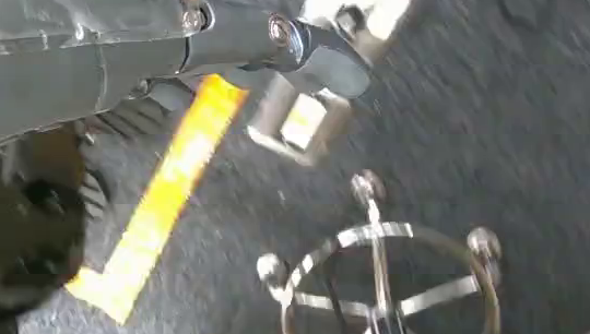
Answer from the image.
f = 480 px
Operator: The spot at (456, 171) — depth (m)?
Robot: 0.747 m
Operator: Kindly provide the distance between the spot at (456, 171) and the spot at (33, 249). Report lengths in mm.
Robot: 609 mm
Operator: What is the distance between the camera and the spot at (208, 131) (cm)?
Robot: 72.6 cm
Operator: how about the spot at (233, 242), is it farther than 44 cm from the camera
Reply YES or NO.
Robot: YES
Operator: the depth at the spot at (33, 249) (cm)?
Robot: 31.4 cm
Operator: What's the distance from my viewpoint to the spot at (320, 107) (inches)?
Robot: 28.1 in
